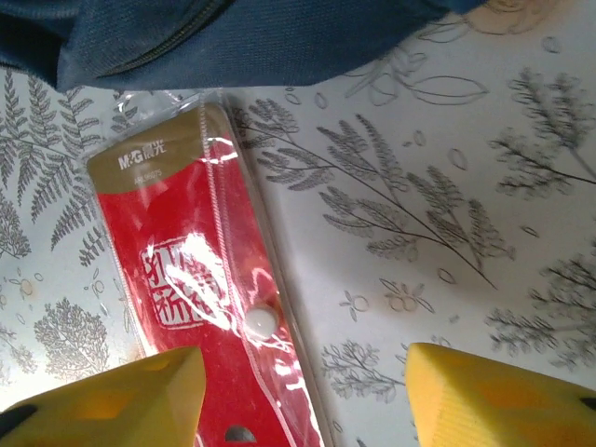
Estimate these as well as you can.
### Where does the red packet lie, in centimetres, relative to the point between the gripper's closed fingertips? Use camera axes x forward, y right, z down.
5.2, -5.2, -4.8

